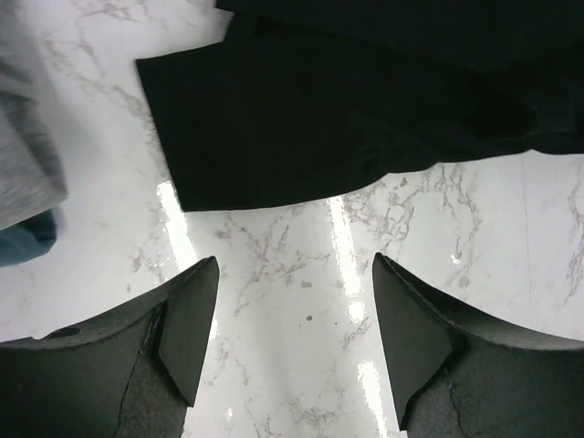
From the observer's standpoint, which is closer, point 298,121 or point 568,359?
point 568,359

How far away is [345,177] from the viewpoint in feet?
0.99

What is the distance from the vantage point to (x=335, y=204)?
313 mm

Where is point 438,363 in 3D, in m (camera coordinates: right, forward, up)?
(0.032, 0.081, -0.033)

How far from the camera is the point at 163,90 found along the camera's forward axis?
0.26 metres

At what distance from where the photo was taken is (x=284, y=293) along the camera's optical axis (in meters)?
0.32

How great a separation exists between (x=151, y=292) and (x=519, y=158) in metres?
0.37

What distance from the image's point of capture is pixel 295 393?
1.123 ft

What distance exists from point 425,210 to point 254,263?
0.546ft

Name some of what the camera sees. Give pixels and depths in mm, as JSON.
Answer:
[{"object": "grey t-shirt", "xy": [26, 155], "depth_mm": 186}]

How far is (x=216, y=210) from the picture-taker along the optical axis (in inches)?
11.22

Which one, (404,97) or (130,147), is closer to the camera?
(130,147)

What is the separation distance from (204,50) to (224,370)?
0.27m

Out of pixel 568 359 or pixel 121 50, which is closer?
pixel 568 359

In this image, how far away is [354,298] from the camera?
336 millimetres

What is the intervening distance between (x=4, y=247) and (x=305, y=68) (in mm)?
237

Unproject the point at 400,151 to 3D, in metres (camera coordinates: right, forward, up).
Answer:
(0.087, 0.302, 0.058)

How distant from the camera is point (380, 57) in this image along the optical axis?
0.29m
